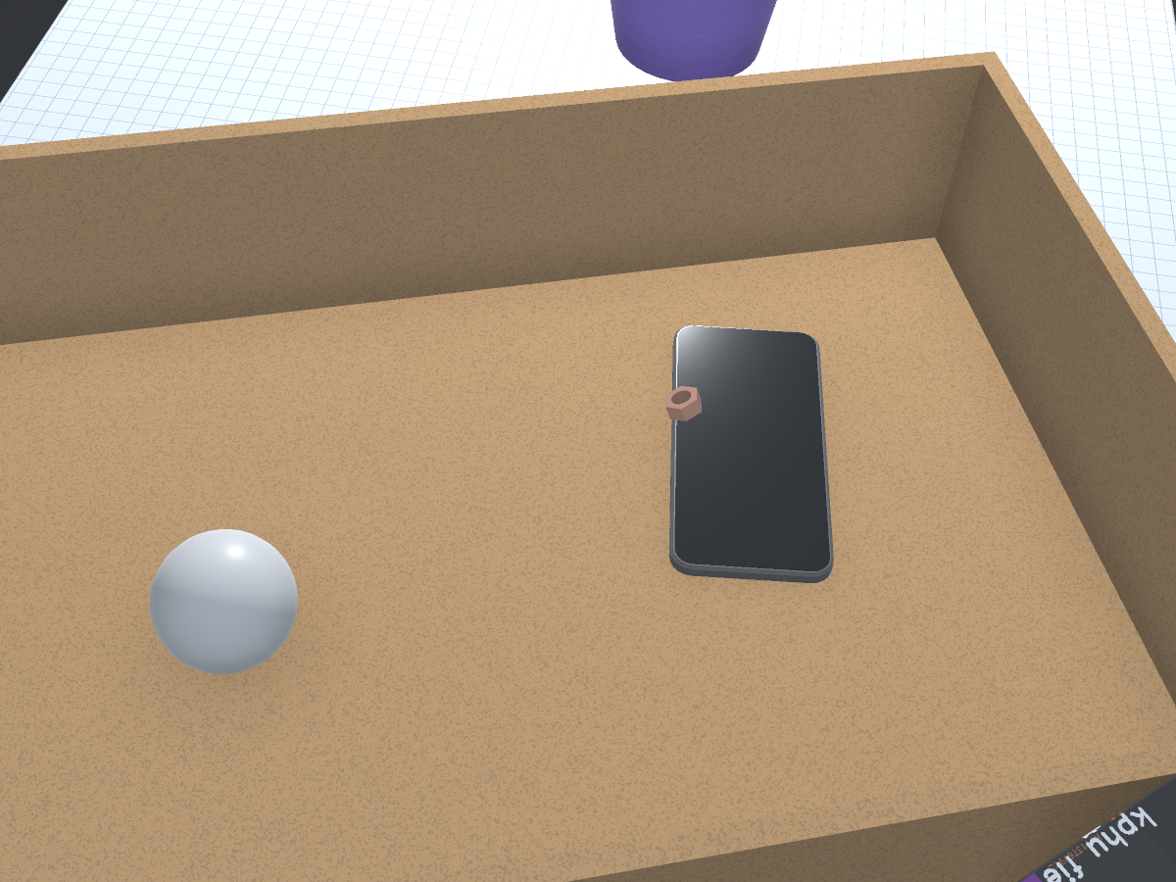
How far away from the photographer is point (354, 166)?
750 mm

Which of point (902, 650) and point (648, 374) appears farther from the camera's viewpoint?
point (648, 374)

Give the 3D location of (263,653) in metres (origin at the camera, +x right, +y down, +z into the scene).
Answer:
(-0.136, 0.089, 0.646)

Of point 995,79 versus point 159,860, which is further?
point 995,79

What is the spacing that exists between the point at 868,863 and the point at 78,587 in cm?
37.4

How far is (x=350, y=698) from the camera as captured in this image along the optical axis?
26.17 inches

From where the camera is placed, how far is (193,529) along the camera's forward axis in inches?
28.34

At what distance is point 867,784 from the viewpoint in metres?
0.65

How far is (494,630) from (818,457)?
183 millimetres

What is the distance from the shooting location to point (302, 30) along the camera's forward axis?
38.60 inches

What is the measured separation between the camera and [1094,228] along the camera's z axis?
70.4 cm

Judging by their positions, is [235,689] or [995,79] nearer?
[235,689]

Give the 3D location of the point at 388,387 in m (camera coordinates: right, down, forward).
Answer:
(-0.101, -0.027, 0.782)

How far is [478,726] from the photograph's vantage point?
658 millimetres

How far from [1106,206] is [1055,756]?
37.6 centimetres

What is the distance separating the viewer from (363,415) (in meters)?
0.77

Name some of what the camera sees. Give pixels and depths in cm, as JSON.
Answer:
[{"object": "ball", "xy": [223, 601], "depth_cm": 62.8}, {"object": "phone", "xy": [750, 458], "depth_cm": 75.0}]

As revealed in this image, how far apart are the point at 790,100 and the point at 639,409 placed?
0.565ft
